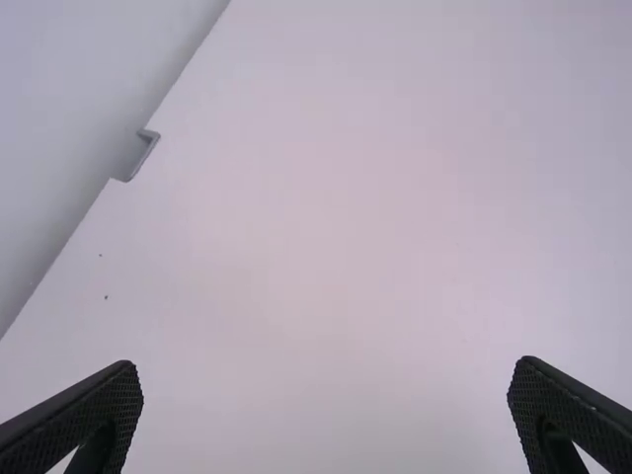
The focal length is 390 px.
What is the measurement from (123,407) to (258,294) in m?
0.230

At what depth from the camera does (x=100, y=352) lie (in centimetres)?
33.8

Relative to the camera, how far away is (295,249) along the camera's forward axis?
32.4 cm

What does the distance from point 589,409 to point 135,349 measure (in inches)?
13.42

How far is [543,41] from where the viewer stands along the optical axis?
0.336m

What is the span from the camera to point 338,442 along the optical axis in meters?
0.260

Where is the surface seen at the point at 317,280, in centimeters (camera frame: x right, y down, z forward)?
(-0.6, 3.2, 30.8)

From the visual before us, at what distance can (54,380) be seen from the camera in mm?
340

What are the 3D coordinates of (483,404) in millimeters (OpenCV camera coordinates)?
(102, 105, 246)

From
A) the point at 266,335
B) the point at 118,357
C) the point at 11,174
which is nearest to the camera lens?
the point at 266,335

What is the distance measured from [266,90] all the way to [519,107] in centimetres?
24.5

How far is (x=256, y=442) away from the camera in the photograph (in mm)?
273

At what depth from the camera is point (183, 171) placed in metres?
0.394

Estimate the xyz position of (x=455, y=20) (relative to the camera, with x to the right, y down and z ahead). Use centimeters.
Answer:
(12.8, -21.5, 37.2)

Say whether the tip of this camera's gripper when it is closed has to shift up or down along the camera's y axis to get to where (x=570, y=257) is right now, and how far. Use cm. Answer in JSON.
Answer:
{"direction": "up", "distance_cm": 2.3}

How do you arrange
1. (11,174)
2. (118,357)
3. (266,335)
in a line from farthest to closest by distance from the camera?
(11,174), (118,357), (266,335)

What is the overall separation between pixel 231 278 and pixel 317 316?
85 millimetres

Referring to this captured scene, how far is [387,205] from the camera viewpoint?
12.47 inches

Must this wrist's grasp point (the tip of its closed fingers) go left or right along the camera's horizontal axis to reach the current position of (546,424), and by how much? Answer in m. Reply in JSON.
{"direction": "right", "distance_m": 0.047}

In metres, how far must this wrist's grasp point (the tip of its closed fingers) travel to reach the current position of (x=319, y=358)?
0.197

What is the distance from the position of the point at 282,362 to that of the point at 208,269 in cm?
10.9

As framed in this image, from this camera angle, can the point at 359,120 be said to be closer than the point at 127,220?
Yes

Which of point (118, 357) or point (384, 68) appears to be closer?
point (118, 357)

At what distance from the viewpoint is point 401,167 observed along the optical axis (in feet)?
1.072

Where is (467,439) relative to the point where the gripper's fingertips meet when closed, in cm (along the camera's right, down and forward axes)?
(9.0, 9.1, 14.6)

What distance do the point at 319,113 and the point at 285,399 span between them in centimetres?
25.8

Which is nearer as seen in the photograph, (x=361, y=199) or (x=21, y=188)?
(x=361, y=199)
